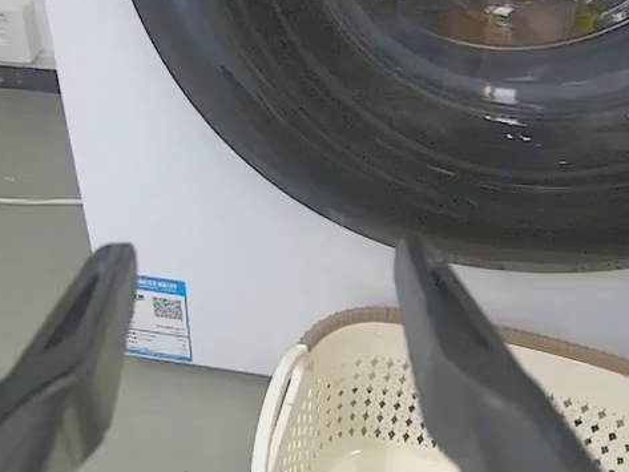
In this image, the depth of the door at [314, 122] is roughly 16.0 inches.
The spot at [13, 310] has a depth from the camera of 28.1 inches.
Measured from the camera, the farther of the spot at [23, 165] and the spot at [343, 343] is the spot at [23, 165].
From where the picture was taken, the spot at [543, 150] is about 16.1 inches away.
The camera sees the spot at [390, 4] at a depth of 16.3 inches.
As for the spot at [242, 394] and the spot at [612, 111], the farther away is the spot at [242, 394].
From the door at [314, 122] to the spot at [242, 394] it is 13.2 inches.
